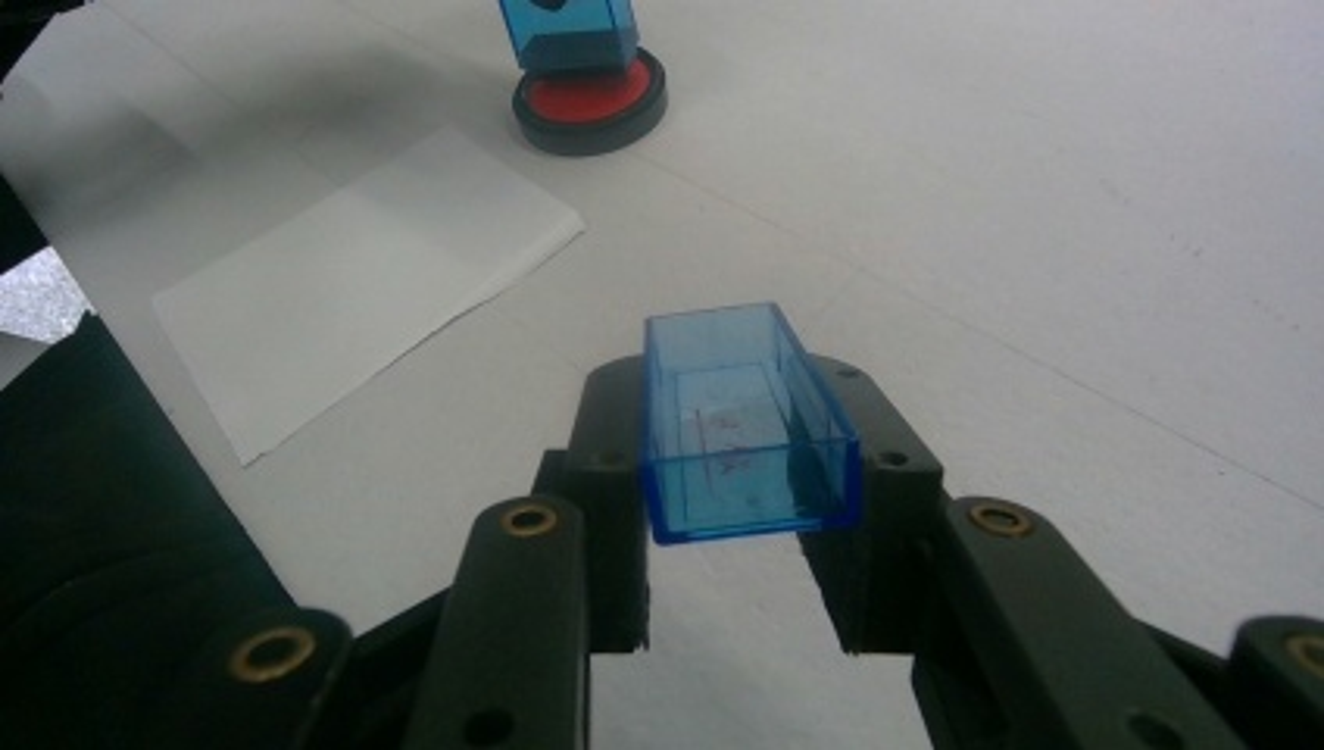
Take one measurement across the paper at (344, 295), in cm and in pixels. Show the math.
Actual size ≈ 14.8 cm
Endpoints: (198, 381), (536, 185)
Size in pixels = √((536 − 198)² + (381 − 185)²) = 391 px
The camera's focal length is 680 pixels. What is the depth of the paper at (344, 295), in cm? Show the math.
Distance from the camera = focal length × actual size / size in pixels = 680 × 14.8 / 391 = 25.7 cm
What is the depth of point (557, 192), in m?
0.280
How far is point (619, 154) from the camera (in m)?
0.289
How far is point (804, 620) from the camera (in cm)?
17.3
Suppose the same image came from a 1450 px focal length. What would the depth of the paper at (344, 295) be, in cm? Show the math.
Distance from the camera = focal length × actual size / size in pixels = 1450 × 14.8 / 391 = 54.9 cm
